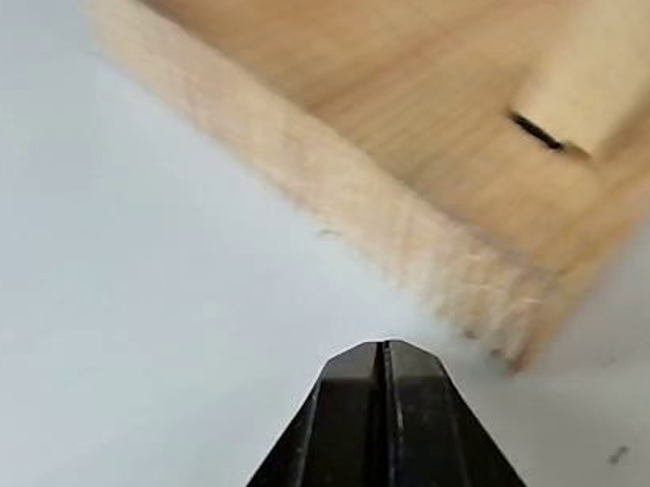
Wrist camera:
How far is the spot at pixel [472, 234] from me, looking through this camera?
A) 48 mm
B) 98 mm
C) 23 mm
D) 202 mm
B) 98 mm
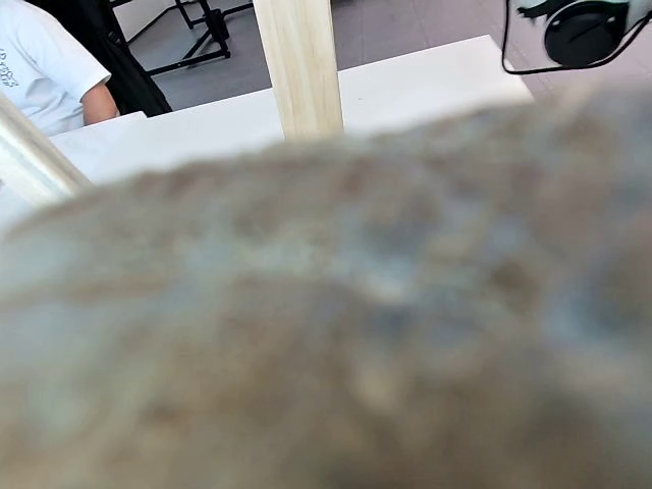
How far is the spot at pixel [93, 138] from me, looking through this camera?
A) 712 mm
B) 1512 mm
A) 712 mm
